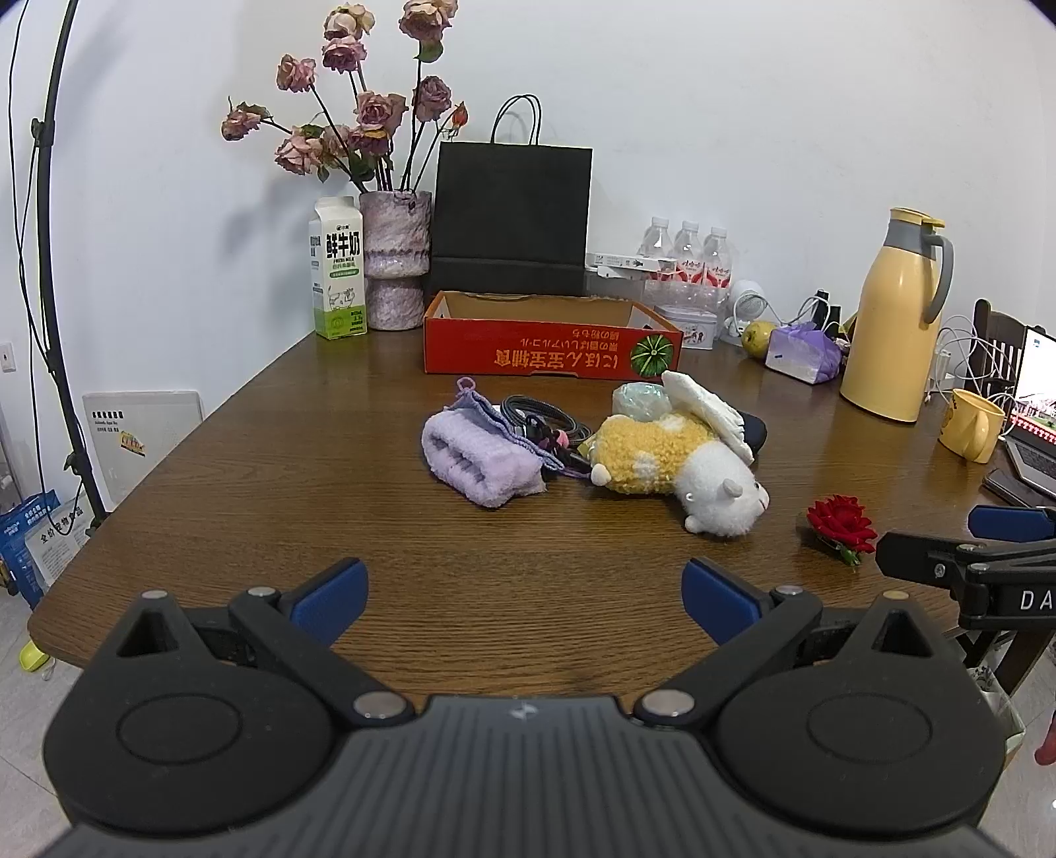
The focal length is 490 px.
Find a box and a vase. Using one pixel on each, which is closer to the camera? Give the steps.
Box: at (474, 334), depth ≈ 57.9 cm
Vase: at (397, 218), depth ≈ 71.1 cm
Compare the depths: 57.9 < 71.1
Closer: box
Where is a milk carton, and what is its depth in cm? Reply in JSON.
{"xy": [335, 228], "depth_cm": 67.4}
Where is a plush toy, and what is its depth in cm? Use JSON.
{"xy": [691, 454], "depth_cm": 34.2}
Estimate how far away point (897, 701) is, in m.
0.048
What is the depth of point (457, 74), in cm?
71.0
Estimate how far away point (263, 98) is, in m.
0.682
